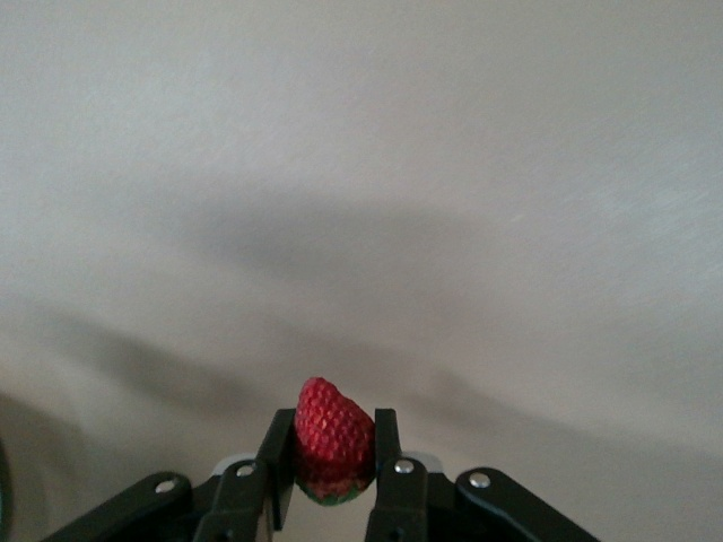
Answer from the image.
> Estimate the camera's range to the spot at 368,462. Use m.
0.137 metres
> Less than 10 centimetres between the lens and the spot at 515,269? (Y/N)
N
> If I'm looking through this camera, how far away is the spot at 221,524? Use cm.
8.8 centimetres
